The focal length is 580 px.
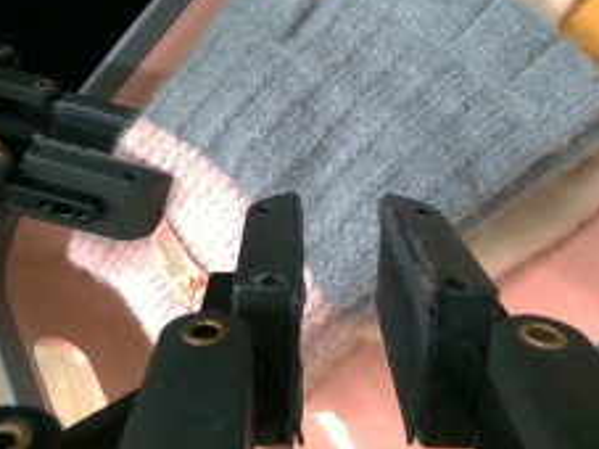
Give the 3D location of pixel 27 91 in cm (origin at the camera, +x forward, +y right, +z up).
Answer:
(18.0, -8.8, 4.3)

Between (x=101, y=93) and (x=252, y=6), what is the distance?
7.9cm

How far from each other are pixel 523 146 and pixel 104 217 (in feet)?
0.39

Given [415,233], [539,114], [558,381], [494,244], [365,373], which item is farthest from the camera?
[365,373]

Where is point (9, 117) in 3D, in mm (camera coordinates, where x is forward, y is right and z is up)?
(186, -97, 36)

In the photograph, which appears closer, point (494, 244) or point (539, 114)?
point (539, 114)

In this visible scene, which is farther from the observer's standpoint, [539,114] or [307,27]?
[307,27]

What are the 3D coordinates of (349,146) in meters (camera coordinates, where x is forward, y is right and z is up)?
(0.165, 0.014, 0.023)

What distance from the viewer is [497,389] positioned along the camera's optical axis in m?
0.07

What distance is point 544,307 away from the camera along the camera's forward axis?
195 mm

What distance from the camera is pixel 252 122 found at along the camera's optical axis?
0.17 metres

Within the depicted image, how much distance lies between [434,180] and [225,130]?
63mm

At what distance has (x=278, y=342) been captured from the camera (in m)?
0.07

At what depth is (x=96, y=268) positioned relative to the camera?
187 mm

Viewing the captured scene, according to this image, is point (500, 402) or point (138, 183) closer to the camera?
point (500, 402)

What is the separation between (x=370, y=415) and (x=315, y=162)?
4.01 inches

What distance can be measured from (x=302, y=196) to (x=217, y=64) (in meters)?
0.05

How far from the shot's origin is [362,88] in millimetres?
174

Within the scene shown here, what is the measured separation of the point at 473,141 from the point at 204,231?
0.263 ft

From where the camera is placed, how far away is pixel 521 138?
15.4 centimetres

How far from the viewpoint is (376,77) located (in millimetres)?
175

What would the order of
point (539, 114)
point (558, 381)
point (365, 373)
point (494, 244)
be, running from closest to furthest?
point (558, 381) < point (539, 114) < point (494, 244) < point (365, 373)

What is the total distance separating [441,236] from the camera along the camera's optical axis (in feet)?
0.28
